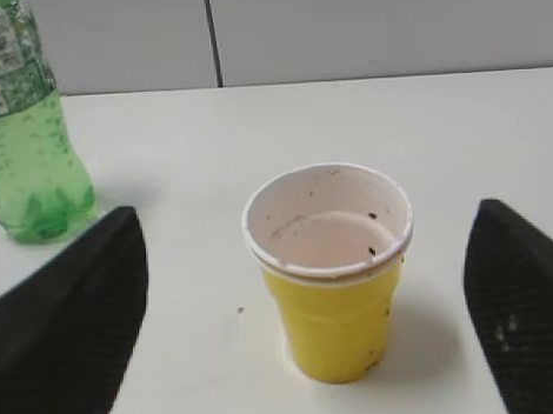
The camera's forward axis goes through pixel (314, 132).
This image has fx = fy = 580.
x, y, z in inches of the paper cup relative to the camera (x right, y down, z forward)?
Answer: 0.3, 1.8, 11.1
